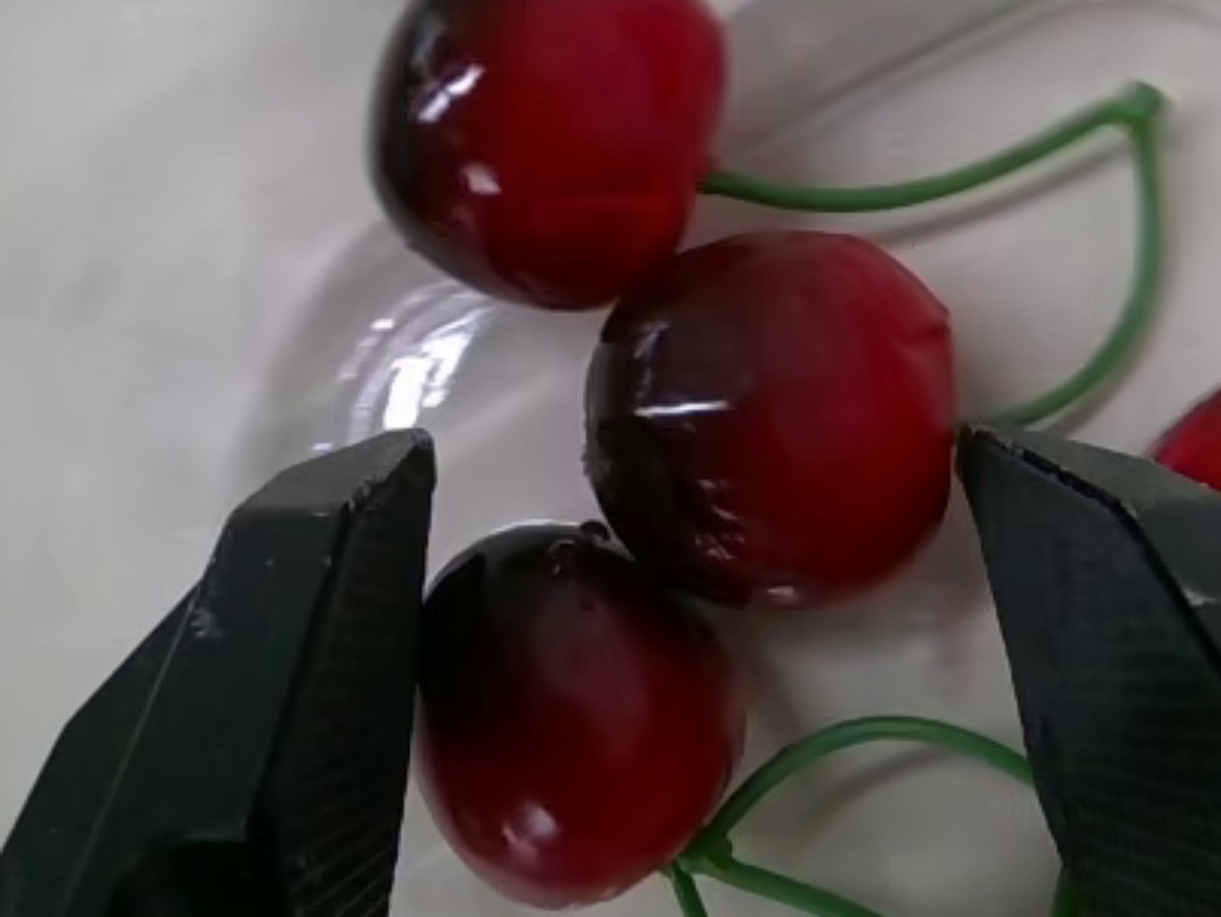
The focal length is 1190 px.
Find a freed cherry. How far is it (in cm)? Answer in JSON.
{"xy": [581, 730], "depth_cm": 9.7}
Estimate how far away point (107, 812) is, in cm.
6.1
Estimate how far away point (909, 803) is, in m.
0.109
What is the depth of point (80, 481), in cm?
13.8
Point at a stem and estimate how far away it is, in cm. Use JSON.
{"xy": [1134, 107], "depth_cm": 10.9}
